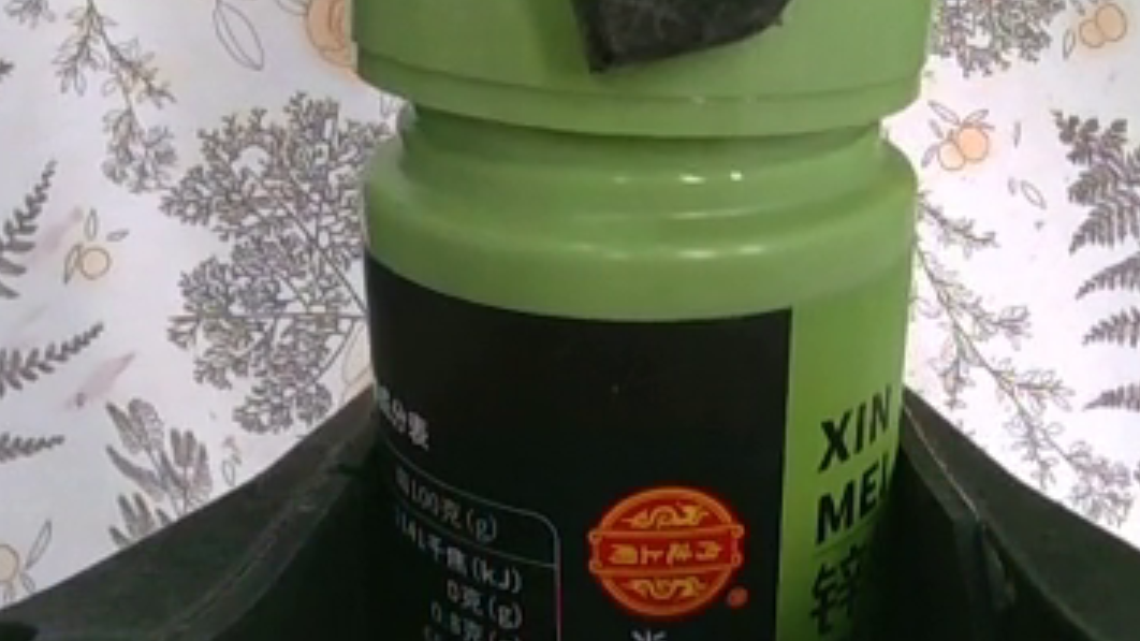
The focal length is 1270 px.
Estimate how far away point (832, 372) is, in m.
0.101
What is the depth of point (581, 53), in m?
0.090
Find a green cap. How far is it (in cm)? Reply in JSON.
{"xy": [465, 17], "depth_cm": 9.2}
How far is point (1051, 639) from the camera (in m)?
0.078
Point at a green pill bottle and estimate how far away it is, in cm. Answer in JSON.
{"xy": [642, 268], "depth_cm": 9.3}
